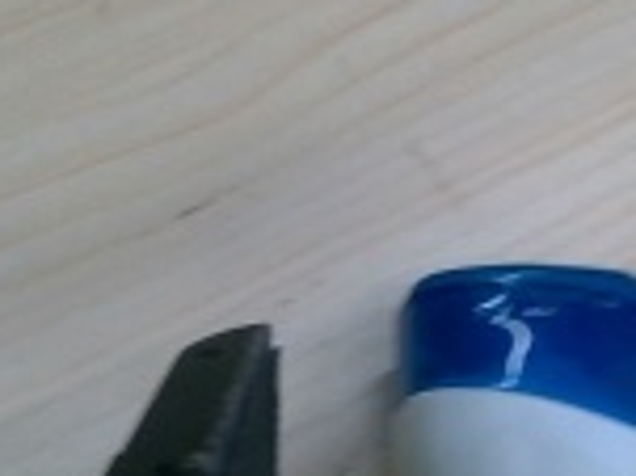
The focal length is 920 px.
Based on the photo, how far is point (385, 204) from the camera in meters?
0.186

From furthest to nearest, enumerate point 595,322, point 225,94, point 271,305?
point 225,94 > point 271,305 > point 595,322

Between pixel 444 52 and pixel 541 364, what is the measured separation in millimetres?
93

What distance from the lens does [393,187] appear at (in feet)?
0.618

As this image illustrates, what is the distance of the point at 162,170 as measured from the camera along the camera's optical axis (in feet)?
0.612

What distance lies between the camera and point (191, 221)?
182mm

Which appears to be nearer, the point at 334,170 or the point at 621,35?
the point at 334,170

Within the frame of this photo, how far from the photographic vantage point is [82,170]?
18.5cm

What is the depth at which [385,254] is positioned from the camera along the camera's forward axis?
181mm

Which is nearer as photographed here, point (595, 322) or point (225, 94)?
point (595, 322)

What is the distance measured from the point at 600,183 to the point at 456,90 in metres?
0.037

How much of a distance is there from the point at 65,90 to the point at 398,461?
0.105 m

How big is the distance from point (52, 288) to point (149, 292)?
0.69 inches

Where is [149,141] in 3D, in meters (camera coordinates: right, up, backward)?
(-0.033, 0.019, -0.190)

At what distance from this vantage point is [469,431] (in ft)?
0.432

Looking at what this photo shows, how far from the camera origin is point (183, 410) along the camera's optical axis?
0.277 feet

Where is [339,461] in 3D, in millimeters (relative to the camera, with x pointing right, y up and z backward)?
(4, -40, -161)
